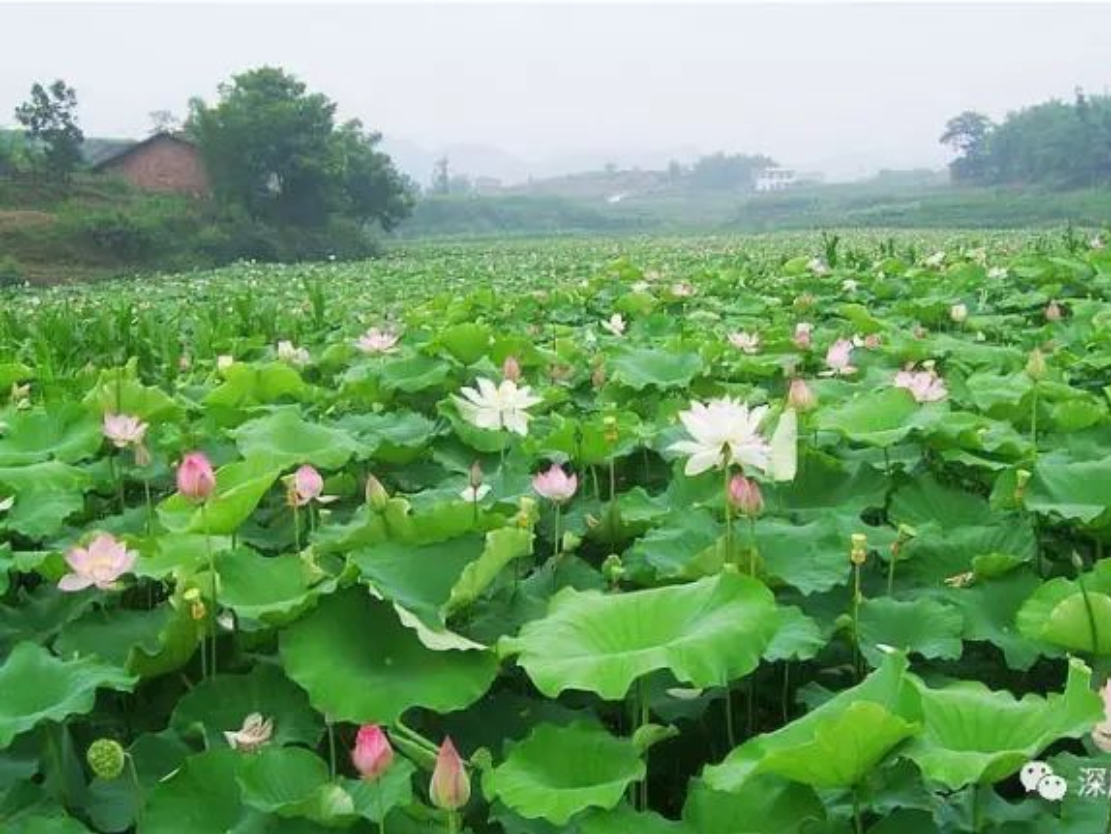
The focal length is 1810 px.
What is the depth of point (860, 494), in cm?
436.4
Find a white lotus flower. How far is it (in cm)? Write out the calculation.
Position in the image: (722, 436)
Opposite edges: (670, 447), (769, 444)
Size in the image = √((769 - 670)² + (447 - 444)²) = 99 px
True size ≈ 20.8 cm
Distance from the camera = focal length · true size / size in the image = 1810 · 20.8 / 99 = 380.3 cm
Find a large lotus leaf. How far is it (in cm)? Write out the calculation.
Position in the image: (647, 635)
Opposite edges: (500, 653), (779, 618)
Size in the image = √((779 - 500)² + (653 - 618)²) = 281 px
True size ≈ 51.2 cm
Distance from the camera = focal length · true size / size in the image = 1810 · 51.2 / 281 = 329.8 cm
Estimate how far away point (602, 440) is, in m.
4.624
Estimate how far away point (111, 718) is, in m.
3.601
